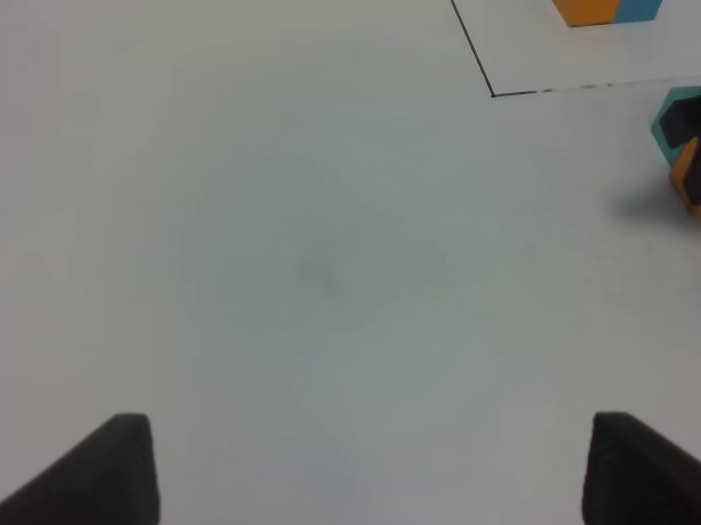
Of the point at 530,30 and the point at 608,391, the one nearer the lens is the point at 608,391.
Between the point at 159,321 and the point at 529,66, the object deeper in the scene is the point at 529,66.
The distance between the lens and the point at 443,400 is 0.385 m.
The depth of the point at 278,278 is 0.433 m.
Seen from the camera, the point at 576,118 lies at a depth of 0.517 m.
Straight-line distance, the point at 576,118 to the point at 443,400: 0.255 m.
